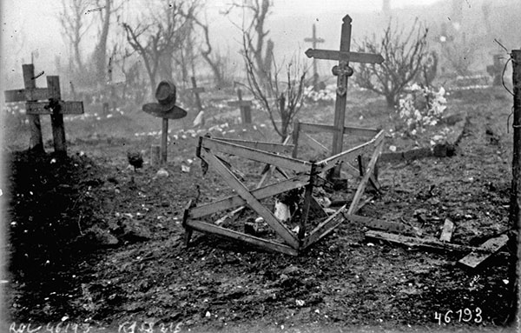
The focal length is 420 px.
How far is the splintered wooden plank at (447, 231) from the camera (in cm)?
510.2
